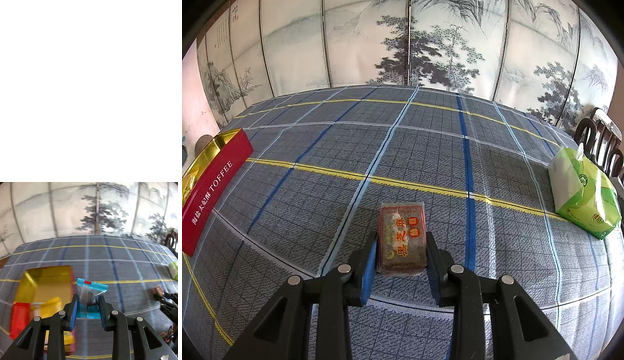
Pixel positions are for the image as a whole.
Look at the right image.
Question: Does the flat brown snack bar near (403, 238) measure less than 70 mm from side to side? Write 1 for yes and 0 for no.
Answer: 1

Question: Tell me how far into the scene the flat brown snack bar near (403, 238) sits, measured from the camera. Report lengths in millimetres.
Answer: 104

